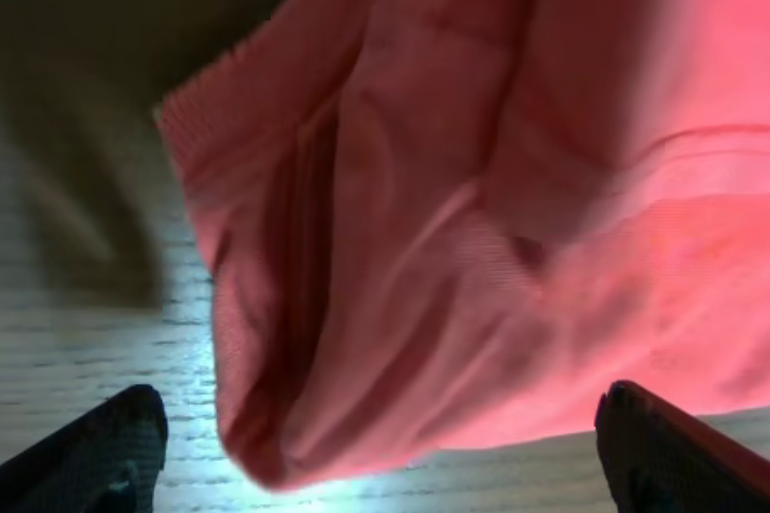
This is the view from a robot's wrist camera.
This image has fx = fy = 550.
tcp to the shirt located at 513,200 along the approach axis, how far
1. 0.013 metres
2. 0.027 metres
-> 2
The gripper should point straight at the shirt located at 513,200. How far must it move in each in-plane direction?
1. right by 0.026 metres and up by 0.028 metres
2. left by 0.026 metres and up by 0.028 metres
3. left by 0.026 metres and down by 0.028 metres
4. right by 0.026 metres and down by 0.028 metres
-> 1
